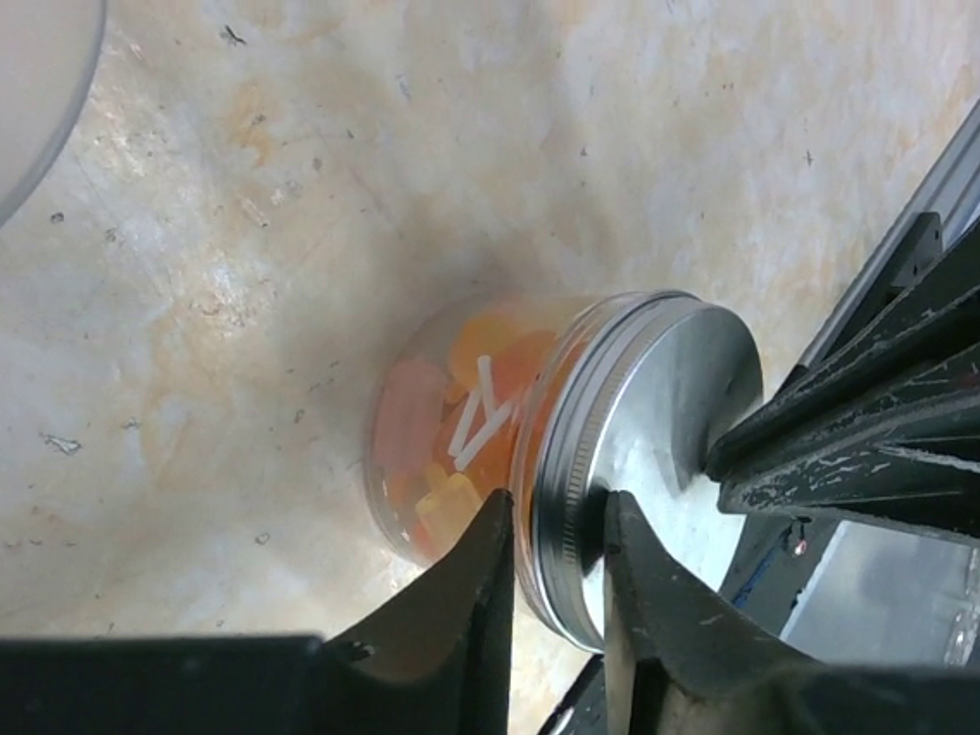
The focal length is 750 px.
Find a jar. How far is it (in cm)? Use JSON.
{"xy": [559, 397], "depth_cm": 14.6}
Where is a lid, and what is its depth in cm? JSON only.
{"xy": [661, 389], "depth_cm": 15.4}
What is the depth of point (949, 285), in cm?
15.8
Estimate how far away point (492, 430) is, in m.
0.156
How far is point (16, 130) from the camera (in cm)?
12.2
